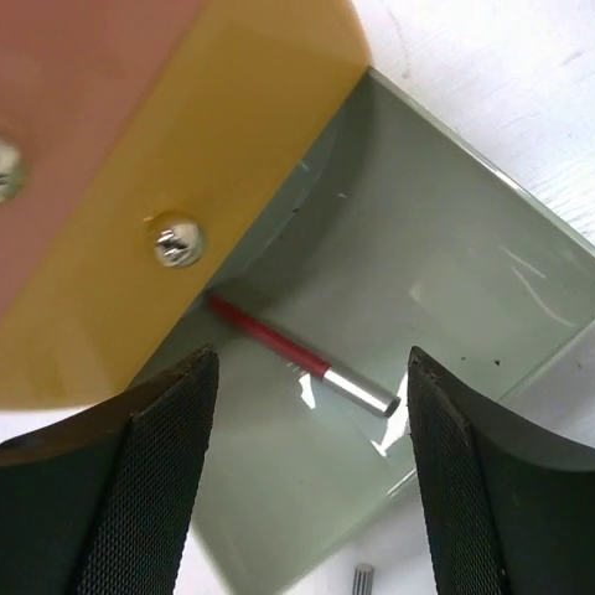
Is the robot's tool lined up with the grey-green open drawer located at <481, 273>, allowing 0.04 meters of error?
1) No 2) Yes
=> 1)
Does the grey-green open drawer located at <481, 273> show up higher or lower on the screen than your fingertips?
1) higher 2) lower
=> 1)
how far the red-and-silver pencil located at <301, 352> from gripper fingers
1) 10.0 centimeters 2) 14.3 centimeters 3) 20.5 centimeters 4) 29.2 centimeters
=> 2)
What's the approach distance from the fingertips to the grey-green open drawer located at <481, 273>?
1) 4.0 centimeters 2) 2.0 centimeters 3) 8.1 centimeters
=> 3)
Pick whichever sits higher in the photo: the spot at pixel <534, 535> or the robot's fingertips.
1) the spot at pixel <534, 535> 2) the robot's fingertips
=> 2)
